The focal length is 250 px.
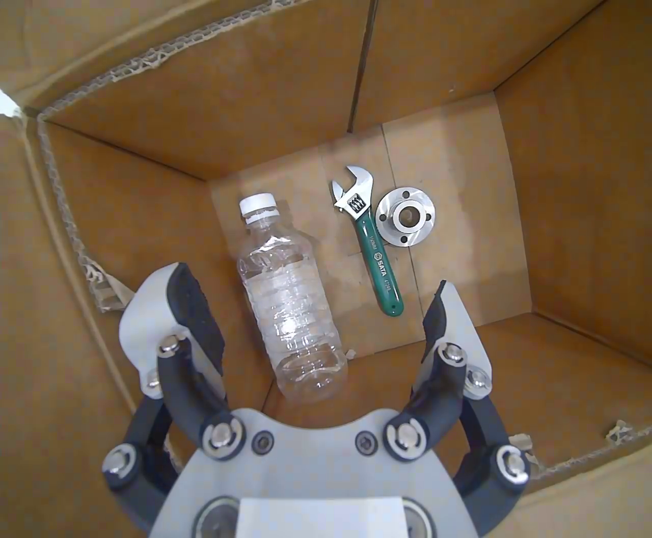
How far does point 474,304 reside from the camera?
525 millimetres

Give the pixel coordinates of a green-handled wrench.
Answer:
(369,244)

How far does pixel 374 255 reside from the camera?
505mm

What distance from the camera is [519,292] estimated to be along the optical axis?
20.33 inches

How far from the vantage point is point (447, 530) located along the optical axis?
0.059 metres

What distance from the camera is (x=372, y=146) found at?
1.680 ft

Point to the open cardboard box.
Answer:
[561, 152]

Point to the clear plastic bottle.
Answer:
[287, 305]

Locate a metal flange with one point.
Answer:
[405,217]
